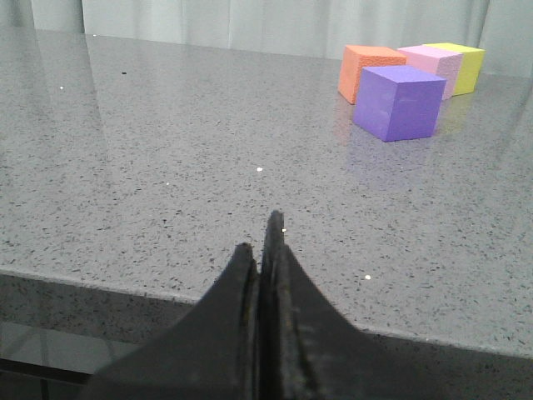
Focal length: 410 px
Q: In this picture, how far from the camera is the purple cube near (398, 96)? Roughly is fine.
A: 38 cm
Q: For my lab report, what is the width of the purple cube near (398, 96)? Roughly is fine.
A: 8 cm
